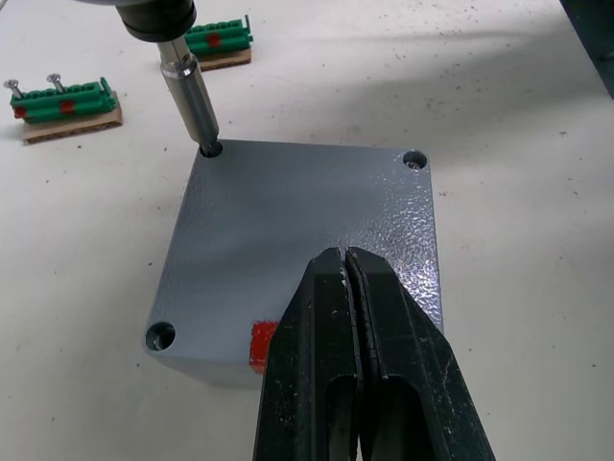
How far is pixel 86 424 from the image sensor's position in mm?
134

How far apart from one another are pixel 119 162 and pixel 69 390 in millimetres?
110

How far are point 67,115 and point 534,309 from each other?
249mm

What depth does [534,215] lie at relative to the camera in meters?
0.179

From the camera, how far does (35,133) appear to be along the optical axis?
202mm

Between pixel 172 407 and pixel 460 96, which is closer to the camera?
pixel 172 407

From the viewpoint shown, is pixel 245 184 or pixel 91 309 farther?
pixel 91 309

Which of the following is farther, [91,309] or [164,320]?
[91,309]

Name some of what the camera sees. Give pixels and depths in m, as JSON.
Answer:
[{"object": "lid", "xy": [298, 221], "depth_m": 0.109}]

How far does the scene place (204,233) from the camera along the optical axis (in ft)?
0.364

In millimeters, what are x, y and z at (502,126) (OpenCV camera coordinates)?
(108, -57, 208)

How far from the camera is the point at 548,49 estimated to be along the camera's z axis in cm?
24.3

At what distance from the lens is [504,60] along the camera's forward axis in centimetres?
23.7

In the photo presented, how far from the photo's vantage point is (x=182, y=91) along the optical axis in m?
0.102

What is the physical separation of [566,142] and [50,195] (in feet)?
0.888

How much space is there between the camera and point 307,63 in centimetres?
23.2

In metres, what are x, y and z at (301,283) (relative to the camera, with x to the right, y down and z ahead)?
(-0.002, 0.013, 0.091)

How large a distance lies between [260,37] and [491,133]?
0.506 feet
